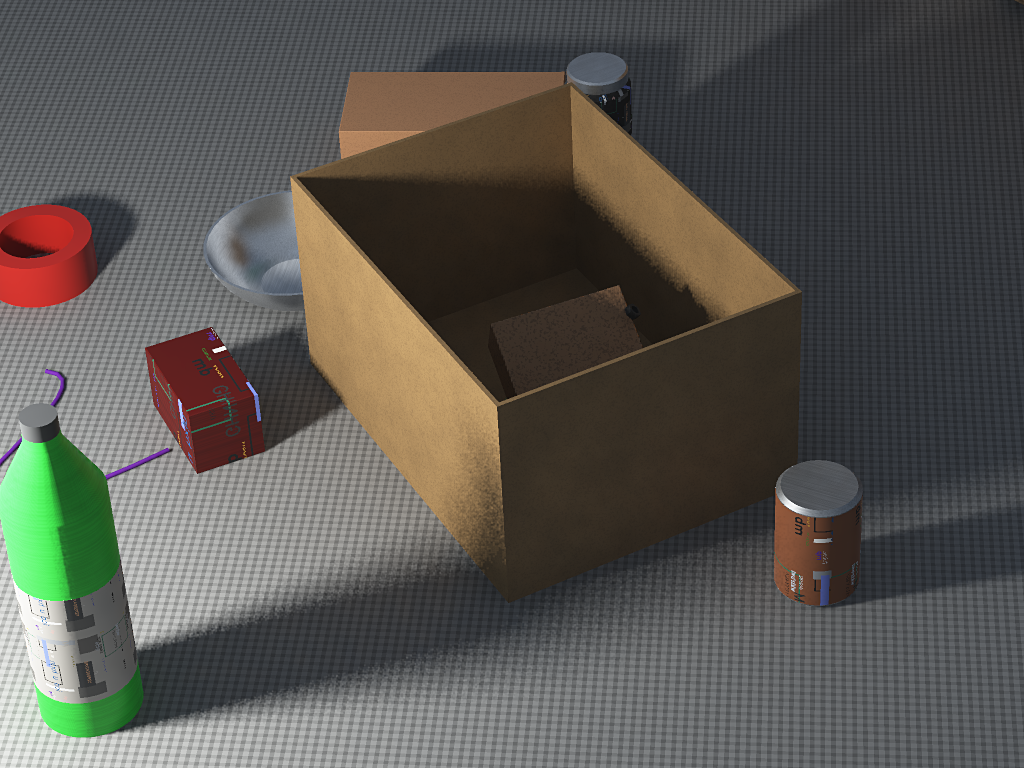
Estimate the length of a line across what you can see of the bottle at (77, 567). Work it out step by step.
Real span ≈ 8.7 cm
Edge pixels: (13, 579), (120, 560)
Span in pixels = √((120 − 13)² + (579 − 560)²) = 109 px
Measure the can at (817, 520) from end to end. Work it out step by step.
Real span ≈ 12.6 cm
Edge pixels: (816, 605), (819, 460)
Span in pixels = √((819 − 816)² + (605 − 460)²) = 145 px
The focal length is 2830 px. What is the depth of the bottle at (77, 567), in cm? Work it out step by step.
Depth = focal length × real span ÷ span in pixels = 2830 × 8.7 ÷ 109 = 225.9 cm
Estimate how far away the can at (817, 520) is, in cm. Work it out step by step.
Depth = focal length × real span ÷ span in pixels = 2830 × 12.6 ÷ 145 = 245.9 cm
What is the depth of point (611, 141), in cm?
267.4
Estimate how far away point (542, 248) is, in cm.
281.2
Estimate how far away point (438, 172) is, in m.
2.69
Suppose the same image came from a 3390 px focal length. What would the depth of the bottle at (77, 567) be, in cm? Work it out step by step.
Depth = focal length × real span ÷ span in pixels = 3390 × 8.7 ÷ 109 = 270.6 cm
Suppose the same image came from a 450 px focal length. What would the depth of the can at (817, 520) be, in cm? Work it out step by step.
Depth = focal length × real span ÷ span in pixels = 450 × 12.6 ÷ 145 = 39.1 cm
